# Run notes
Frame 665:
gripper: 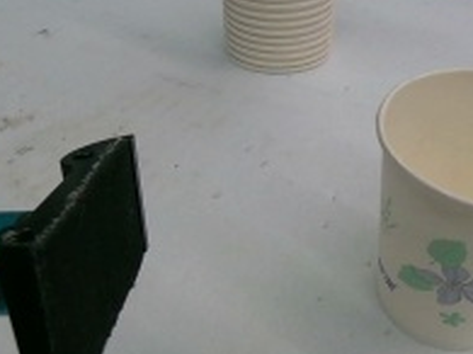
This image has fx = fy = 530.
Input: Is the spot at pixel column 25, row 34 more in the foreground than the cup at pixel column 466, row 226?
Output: no
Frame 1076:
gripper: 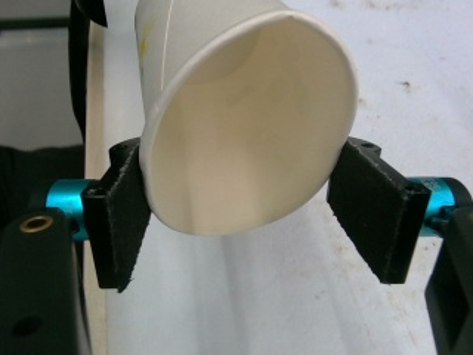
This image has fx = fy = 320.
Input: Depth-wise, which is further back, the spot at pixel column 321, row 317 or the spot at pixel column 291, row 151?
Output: the spot at pixel column 321, row 317
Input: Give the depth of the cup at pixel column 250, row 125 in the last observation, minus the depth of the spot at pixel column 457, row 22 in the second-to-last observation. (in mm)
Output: -270 mm
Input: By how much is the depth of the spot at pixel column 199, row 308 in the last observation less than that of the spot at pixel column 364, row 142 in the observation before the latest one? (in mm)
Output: 100 mm
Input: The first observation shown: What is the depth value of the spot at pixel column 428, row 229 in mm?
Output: around 149 mm
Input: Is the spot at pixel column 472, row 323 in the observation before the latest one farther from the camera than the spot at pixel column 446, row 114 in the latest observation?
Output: no
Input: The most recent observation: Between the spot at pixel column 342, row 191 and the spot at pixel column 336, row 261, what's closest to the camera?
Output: the spot at pixel column 342, row 191
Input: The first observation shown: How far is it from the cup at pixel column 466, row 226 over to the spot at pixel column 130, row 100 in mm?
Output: around 229 mm
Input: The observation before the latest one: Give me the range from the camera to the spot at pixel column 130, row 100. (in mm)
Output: around 322 mm
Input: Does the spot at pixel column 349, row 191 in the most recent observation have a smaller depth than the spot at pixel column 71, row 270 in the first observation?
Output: no
